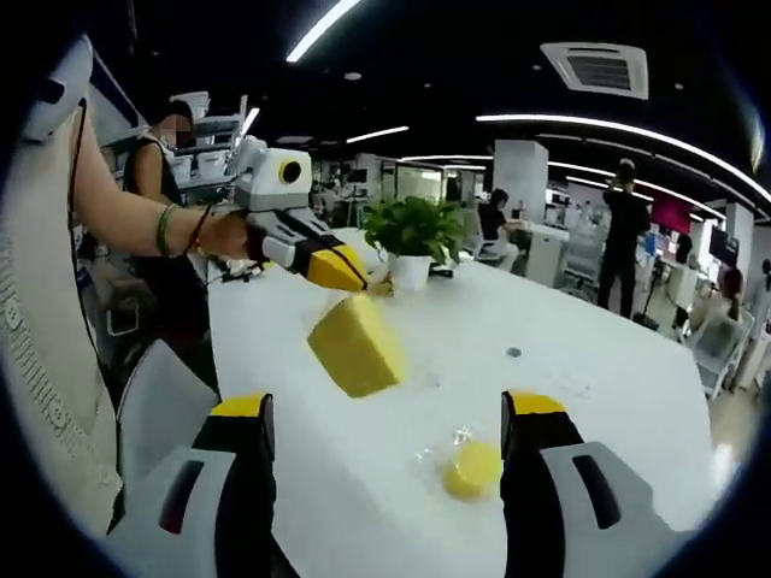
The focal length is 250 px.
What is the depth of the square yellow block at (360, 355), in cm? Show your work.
True size ≈ 8.7 cm
Edges: (334, 306), (380, 390)
Size in pixels = sqrt((380 - 334)^2 + (390 - 306)^2) = 96 px
Distance from the camera = focal length * true size / size in pixels = 250 * 8.7 / 96 = 22.7 cm
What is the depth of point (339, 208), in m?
5.416
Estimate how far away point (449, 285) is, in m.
0.946
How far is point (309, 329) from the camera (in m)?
0.630
